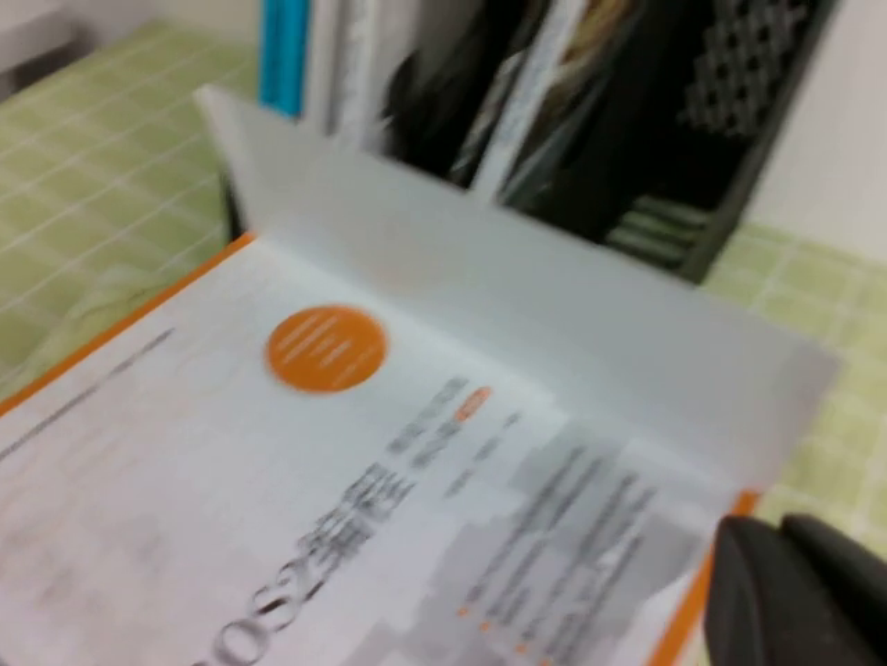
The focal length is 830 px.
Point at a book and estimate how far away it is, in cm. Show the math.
Location: (319, 464)
Edges: (72, 359), (691, 618)
Size in pixels = √((691 - 72)² + (618 - 359)²) = 671 px
Physical size ≈ 24.6 cm
Distance = focal length · physical size / size in pixels = 830 · 24.6 / 671 = 30.4 cm
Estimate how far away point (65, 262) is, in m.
0.531
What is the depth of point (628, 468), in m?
0.306
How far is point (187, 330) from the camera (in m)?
0.345
